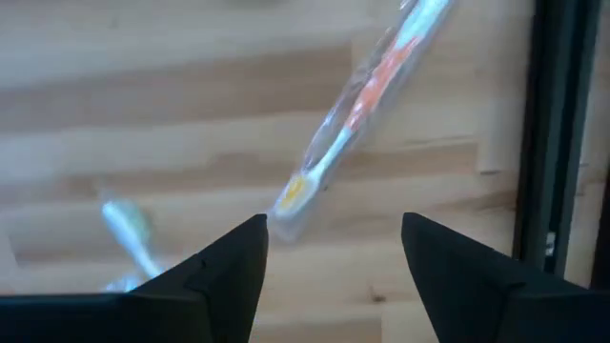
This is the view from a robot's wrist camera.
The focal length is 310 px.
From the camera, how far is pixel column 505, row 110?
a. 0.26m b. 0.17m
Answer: b
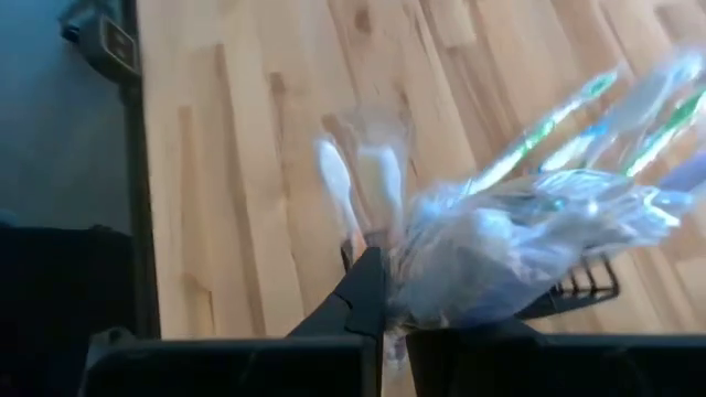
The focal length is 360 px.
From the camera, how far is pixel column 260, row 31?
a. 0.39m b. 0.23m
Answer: a
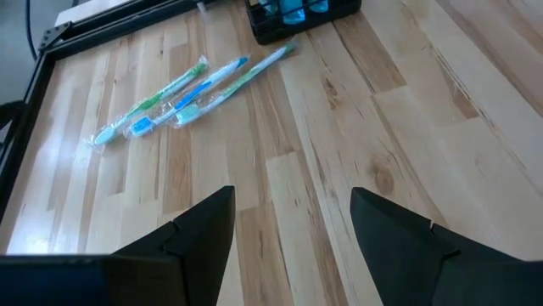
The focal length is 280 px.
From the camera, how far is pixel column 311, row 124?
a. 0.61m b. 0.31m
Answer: b
